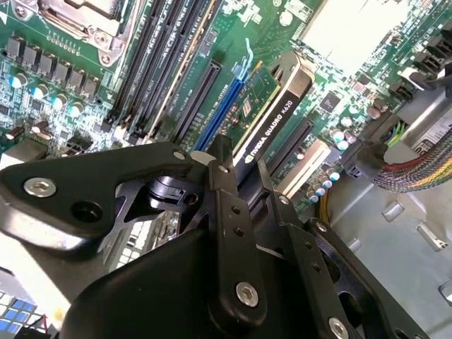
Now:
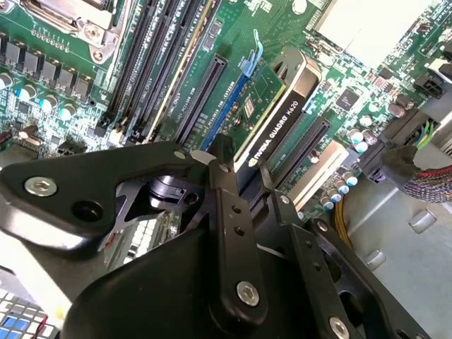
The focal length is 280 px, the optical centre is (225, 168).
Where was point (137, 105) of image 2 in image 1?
[140, 104]
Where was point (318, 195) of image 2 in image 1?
[304, 189]
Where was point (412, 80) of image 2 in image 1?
[387, 85]
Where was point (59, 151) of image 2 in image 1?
[68, 145]
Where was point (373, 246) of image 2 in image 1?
[351, 234]
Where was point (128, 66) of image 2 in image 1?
[132, 68]
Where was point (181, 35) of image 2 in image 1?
[180, 42]
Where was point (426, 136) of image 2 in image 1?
[396, 136]
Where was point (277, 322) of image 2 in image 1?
on the gripper
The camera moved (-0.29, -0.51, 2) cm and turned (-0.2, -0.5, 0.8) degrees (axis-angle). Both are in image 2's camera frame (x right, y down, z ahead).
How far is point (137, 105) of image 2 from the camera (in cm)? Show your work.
Same point in image 1: (140, 104)
Lens distortion: small
Corrected for the turn = (140, 104) rotated by (0.2, 0.5, -0.8) degrees = (142, 104)
Parallax in x = 142 − 137 = 5 px, too small to triangulate
Depth ≈ 18.6 cm
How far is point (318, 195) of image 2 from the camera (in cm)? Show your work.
Same point in image 1: (304, 189)
Lens distortion: small
Corrected for the turn = (304, 189) rotated by (0.2, 0.5, -0.8) degrees = (307, 187)
Parallax in x = 307 − 318 = -11 px
Pixels from centre = 307 − 225 = 82 px
Depth = (focal length × move right − pixels from centre × move ahead) ÷ parallax = (280 × (-0.29) − 82 × 2) ÷ (-11) = (-81.2 − 164) ÷ (-11) = -245.2 ÷ (-11) = 22.3 cm
